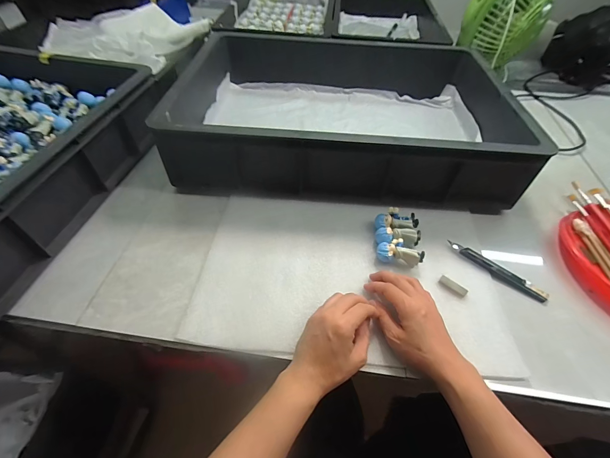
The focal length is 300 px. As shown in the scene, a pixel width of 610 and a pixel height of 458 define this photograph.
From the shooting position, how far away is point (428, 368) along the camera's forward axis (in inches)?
12.57

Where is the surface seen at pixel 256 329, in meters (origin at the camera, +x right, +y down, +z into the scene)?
(-0.059, 0.123, 0.371)

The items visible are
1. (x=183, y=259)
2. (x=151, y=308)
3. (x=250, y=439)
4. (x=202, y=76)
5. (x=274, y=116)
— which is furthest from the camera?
(x=274, y=116)

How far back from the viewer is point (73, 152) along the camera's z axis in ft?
1.386

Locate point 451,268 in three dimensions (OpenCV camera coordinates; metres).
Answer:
(0.209, 0.057, 0.434)

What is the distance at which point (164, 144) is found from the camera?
449 millimetres

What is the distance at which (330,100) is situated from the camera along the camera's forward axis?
2.423 ft

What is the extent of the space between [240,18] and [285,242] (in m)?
0.844

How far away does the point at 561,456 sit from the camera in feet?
1.427

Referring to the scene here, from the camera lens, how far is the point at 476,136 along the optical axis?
59.8 centimetres

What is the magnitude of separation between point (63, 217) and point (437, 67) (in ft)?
2.633

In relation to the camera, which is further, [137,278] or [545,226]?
[545,226]

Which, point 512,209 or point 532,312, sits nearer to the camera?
point 532,312

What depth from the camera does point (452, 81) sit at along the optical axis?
2.335 ft

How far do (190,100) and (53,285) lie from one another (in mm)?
355

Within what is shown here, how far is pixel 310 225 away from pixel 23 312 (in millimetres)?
386

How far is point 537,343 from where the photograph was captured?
375 millimetres

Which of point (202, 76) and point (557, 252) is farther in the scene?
point (202, 76)

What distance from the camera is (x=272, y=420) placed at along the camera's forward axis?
0.292m

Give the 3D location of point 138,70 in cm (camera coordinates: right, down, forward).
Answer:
(-29.9, -28.5, 54.6)

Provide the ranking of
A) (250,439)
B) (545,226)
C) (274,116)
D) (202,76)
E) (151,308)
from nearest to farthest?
(250,439) < (151,308) < (545,226) < (202,76) < (274,116)

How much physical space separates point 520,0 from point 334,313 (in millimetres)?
884

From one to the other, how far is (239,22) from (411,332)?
100.7 cm
